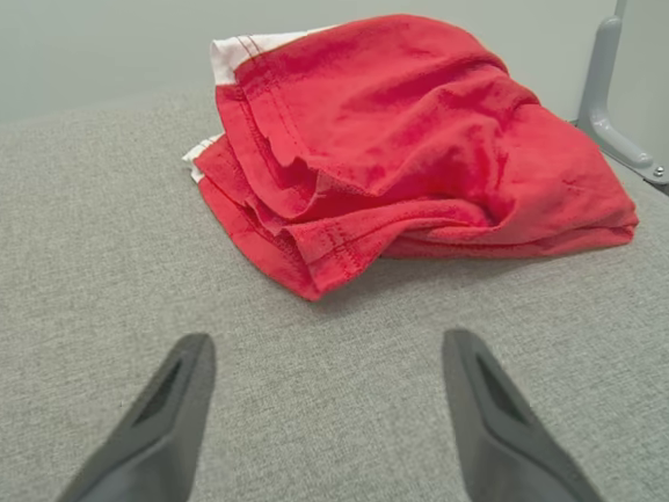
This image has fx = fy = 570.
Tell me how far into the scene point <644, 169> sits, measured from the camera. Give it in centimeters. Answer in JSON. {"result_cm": 93.7}
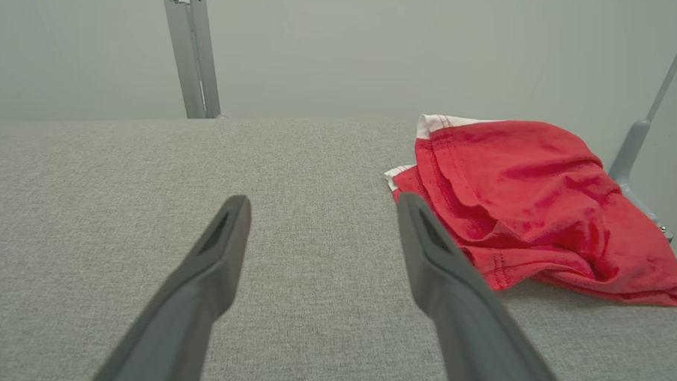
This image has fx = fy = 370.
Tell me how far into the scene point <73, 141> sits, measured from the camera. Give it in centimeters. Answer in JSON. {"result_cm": 38.1}
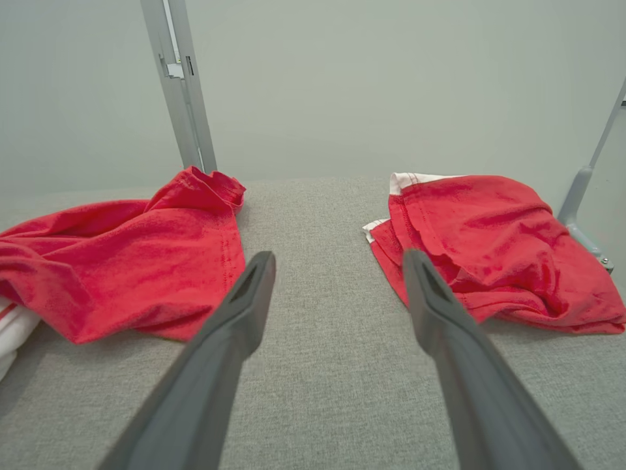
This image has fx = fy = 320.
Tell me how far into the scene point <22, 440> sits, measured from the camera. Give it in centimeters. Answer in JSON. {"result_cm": 17.3}
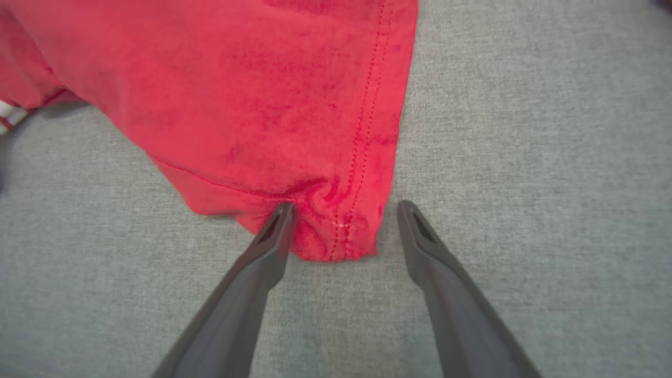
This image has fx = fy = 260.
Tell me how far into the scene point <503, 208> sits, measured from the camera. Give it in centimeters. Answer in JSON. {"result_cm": 9.4}
